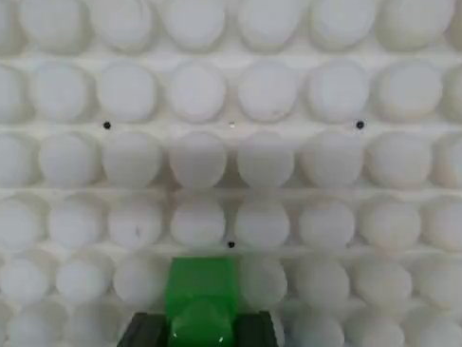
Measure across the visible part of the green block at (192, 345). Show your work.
Actual size ≈ 2.2 cm
Opposite edges: (169, 345), (232, 345)
Size in the image = 232 - 169 = 63 px
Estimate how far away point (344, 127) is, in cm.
17.8
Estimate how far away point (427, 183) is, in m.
0.176
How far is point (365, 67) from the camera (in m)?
0.166
